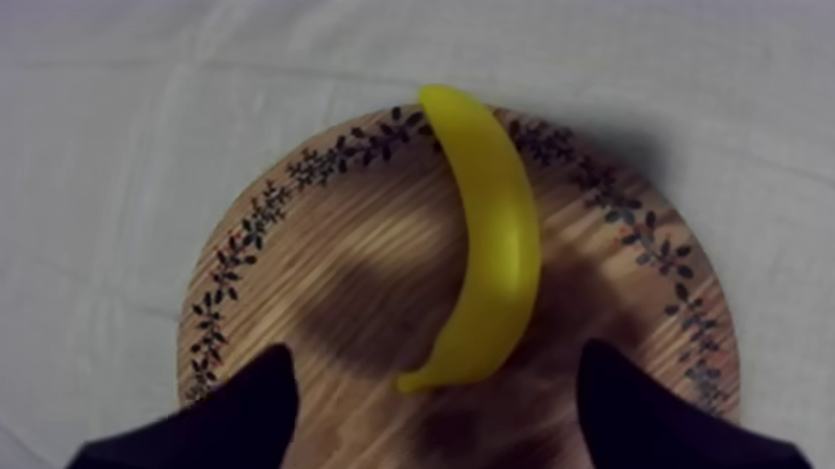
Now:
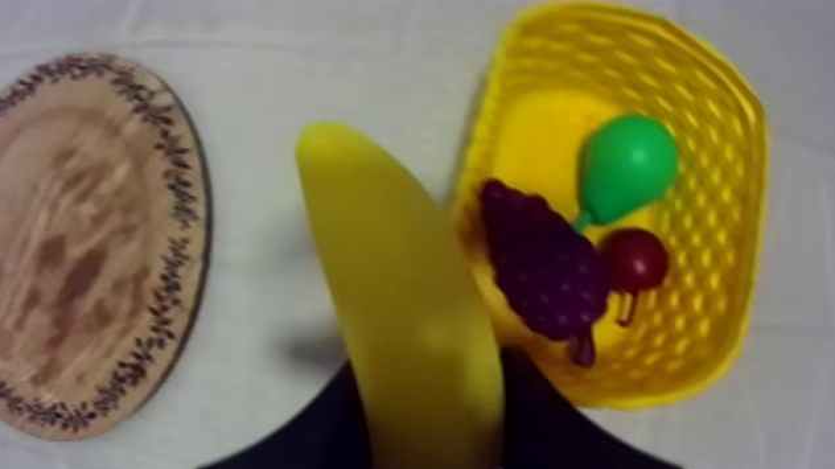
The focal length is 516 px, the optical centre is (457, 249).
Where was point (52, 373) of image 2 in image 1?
out of view
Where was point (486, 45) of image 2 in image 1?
out of view
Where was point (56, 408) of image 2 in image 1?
out of view
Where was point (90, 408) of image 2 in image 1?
out of view
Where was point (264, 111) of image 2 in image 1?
[799, 273]
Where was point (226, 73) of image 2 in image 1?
[750, 204]
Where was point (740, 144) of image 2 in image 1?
out of view
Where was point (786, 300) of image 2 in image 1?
out of view
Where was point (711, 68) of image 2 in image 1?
out of view
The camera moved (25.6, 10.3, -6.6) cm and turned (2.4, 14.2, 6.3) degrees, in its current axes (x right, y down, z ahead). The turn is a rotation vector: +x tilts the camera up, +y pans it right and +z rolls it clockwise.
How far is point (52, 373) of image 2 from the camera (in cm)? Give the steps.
Match in image 1: out of view, so can't triangulate
Estimated depth: about 29.1 cm
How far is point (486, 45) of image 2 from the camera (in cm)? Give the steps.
Match in image 1: out of view, so can't triangulate
Estimated depth: about 35.5 cm
